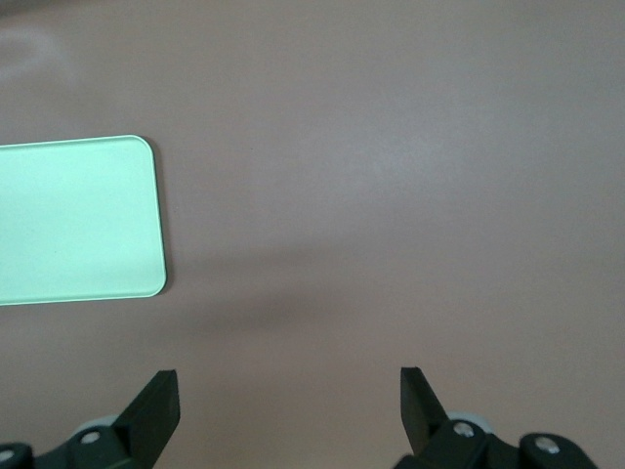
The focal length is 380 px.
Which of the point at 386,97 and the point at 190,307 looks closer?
the point at 386,97

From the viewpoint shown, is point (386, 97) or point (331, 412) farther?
point (331, 412)

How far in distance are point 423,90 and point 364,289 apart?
0.33m

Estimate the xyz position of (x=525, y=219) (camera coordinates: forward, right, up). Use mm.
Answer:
(595, 335, 27)

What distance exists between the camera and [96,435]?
4.08 inches

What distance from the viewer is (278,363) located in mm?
639

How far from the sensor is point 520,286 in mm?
606

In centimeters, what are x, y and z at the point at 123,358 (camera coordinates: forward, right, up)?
(65.2, -33.2, -21.2)

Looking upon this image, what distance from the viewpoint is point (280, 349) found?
0.64 metres

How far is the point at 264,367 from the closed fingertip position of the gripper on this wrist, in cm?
51.1

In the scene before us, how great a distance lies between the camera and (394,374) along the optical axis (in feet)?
2.07

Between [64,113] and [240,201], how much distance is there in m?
0.32

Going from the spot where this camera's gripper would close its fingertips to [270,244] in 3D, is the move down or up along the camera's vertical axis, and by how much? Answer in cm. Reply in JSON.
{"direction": "up", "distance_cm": 4.6}

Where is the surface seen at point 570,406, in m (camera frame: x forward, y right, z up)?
(0.622, 0.425, -0.284)

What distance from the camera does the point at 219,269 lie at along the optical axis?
0.63 metres

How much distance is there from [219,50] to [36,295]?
1.692 ft

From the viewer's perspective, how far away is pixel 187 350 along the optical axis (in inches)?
25.40

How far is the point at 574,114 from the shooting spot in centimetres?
57.6

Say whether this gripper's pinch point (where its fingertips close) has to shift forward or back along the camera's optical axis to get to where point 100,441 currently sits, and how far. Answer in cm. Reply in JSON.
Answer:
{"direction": "back", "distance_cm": 6.2}

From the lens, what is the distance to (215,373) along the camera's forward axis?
0.65 meters

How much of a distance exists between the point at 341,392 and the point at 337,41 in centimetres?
56.9

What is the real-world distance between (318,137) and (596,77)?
43.1 centimetres

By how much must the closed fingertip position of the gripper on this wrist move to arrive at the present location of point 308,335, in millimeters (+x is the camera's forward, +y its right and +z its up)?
(468, 0, -107)

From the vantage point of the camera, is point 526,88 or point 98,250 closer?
point 526,88

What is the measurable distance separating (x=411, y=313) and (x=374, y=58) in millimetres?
409
